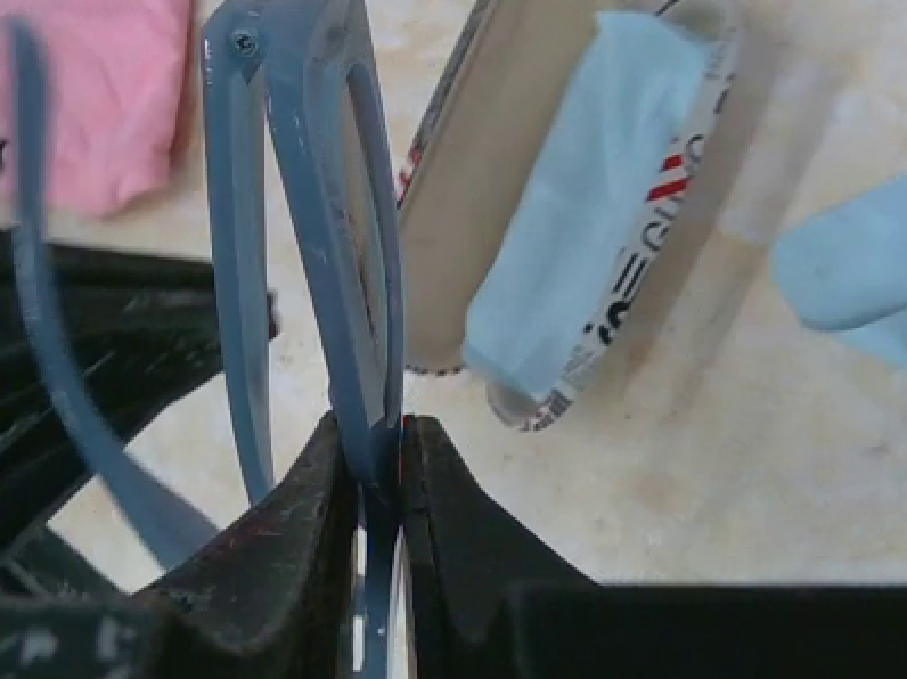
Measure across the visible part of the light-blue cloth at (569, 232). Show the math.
True size ≈ 13.5 cm
Endpoints: (503, 384), (662, 21)
Size in the image = √((662 - 503)² + (384 - 21)²) = 396 px
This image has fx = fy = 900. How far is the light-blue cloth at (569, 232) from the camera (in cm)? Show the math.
Depth = focal length × true size / size in the image = 900 × 13.5 / 396 = 30.7 cm
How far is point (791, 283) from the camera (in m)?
0.303
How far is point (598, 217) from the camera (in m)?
0.319
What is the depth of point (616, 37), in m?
0.302
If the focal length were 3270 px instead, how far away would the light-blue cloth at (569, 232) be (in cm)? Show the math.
Depth = focal length × true size / size in the image = 3270 × 13.5 / 396 = 111.5 cm
